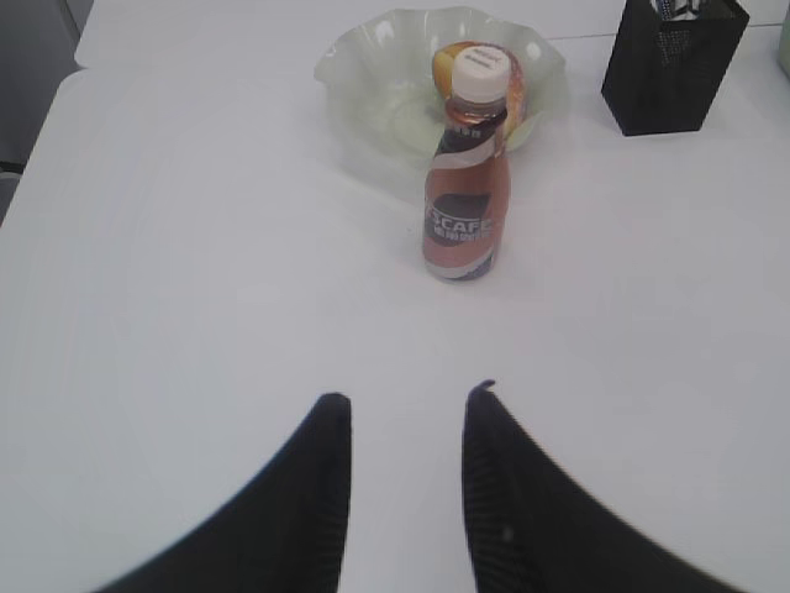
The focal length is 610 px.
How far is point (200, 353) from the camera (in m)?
0.416
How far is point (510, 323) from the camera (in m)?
0.429
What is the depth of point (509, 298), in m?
0.443
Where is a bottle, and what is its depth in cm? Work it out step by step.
Pixel: (467, 184)
Endpoints: (432, 161), (507, 165)
Apparent size = sqrt((507 - 432)^2 + (165 - 161)^2) = 75 px
Actual size ≈ 4.8 cm
Depth = focal length * actual size / apparent size = 610 * 4.8 / 75 = 39.0 cm
